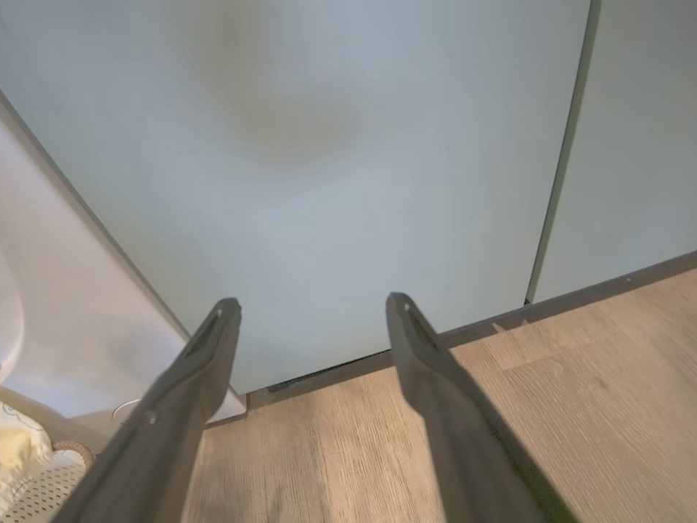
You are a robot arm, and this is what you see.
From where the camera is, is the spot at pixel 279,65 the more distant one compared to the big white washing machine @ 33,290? no
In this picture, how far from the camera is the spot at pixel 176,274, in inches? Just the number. 12.6
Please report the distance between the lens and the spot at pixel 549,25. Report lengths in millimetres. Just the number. 266
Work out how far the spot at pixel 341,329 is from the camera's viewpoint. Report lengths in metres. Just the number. 0.440
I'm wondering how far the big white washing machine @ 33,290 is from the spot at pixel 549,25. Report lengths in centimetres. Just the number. 47.8
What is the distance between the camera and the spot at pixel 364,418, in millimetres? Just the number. 518
